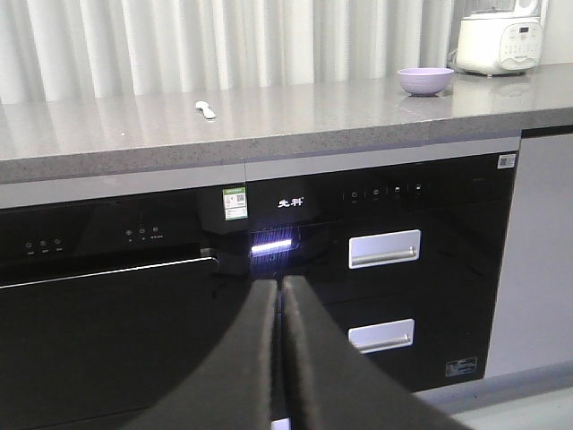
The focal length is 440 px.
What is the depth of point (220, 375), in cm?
7.4
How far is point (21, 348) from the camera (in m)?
0.87
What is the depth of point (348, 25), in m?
1.39
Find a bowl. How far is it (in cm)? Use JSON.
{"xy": [421, 81], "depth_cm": 106.3}
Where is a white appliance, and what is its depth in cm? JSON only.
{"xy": [500, 39], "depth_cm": 127.9}
